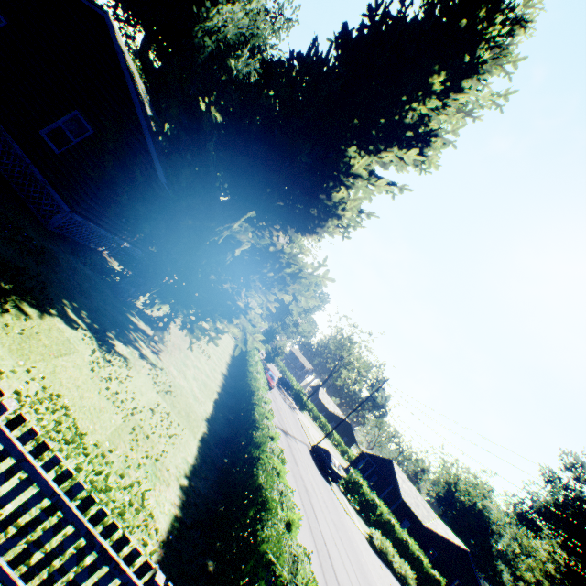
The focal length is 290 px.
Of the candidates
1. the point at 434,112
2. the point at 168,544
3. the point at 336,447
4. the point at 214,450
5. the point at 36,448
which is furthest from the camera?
the point at 336,447

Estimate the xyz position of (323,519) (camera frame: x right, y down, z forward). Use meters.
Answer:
(1.70, 12.58, 16.27)

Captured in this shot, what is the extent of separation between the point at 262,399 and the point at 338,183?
10481mm

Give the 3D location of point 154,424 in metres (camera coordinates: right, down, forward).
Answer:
(-3.78, 3.58, 7.98)

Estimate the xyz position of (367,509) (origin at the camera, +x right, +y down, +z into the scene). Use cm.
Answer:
(768, 2230, 3017)

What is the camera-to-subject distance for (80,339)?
7.71 meters

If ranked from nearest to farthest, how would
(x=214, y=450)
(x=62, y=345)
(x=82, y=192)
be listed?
(x=62, y=345) < (x=214, y=450) < (x=82, y=192)

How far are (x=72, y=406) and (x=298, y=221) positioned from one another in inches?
434

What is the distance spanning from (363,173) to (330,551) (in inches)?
651

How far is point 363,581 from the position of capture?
48.2 feet

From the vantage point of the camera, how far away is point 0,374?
16.1 ft

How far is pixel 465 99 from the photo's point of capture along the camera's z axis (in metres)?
13.7

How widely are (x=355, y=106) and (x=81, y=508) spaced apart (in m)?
13.6

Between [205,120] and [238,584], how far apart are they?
13.1m

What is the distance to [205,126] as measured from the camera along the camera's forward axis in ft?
36.8

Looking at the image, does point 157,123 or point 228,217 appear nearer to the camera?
point 157,123

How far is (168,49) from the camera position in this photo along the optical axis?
3177cm

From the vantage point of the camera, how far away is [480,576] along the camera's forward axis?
5997 centimetres

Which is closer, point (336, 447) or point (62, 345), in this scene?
point (62, 345)

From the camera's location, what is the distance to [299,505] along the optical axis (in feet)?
46.9

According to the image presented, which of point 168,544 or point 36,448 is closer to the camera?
point 36,448

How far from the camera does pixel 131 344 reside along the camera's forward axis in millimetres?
10250

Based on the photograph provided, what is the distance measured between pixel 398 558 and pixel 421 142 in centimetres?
3071
